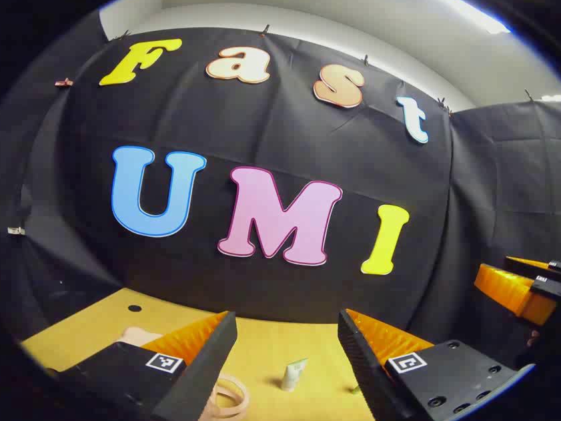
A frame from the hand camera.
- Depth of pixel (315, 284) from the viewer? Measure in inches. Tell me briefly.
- The depth is 28.3 inches.
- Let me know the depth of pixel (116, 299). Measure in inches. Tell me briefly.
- Pixel (116, 299) sits about 21.5 inches away.
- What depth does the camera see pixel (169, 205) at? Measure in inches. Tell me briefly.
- Looks like 24.5 inches.
